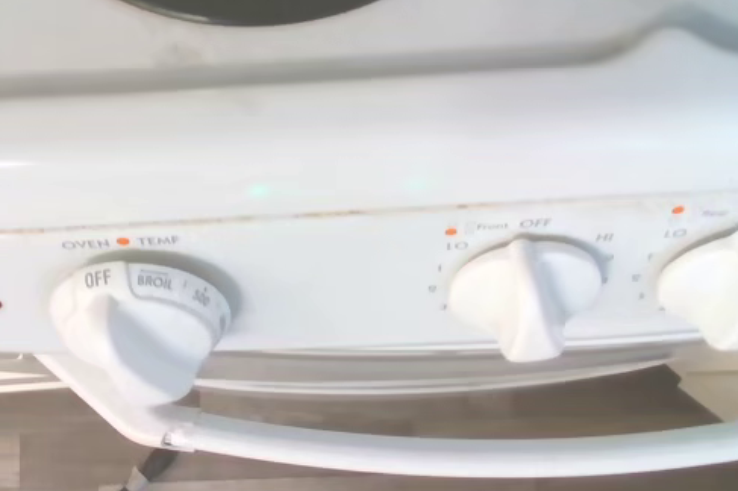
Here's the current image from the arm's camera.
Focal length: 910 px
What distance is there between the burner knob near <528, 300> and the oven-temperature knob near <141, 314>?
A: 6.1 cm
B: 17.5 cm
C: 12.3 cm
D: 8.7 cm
C: 12.3 cm
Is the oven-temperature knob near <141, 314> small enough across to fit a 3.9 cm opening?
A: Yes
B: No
B: No
